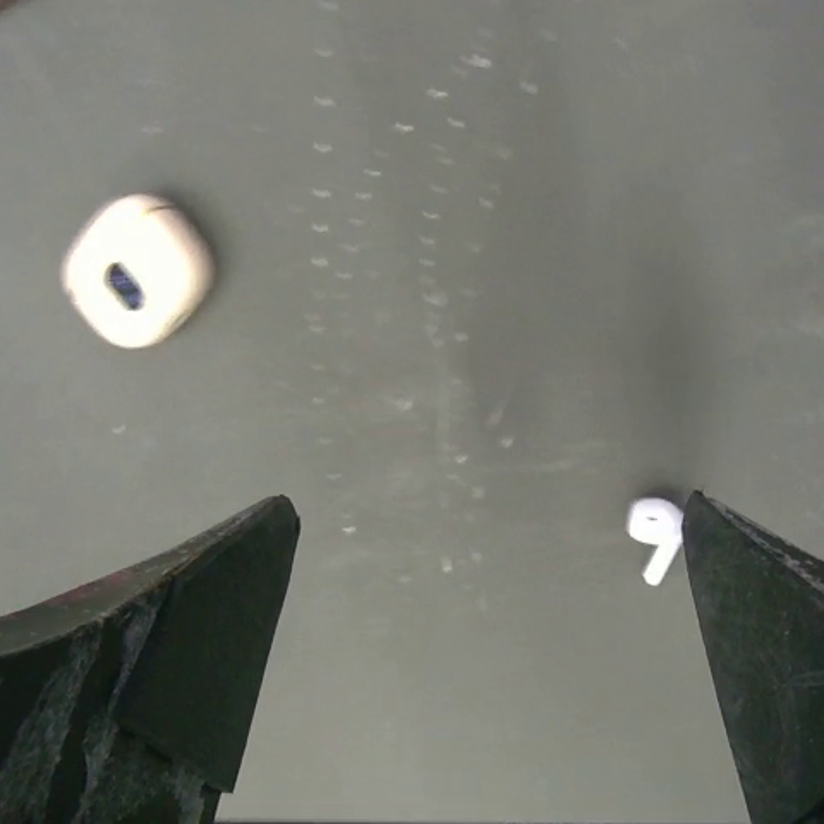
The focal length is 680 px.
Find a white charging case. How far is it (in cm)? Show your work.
Position in the image: (138, 265)
Edges: (89, 223), (184, 318)
Apparent span = √((184 - 89)² + (318 - 223)²) = 134 px
Physical span ≈ 4.6 cm
Distance from the camera = focal length × physical span / apparent span = 680 × 4.6 / 134 = 23.3 cm
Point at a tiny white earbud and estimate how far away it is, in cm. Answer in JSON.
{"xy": [653, 515], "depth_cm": 22.1}
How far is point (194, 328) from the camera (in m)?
0.263
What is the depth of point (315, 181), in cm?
23.7
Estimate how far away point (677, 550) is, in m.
0.231
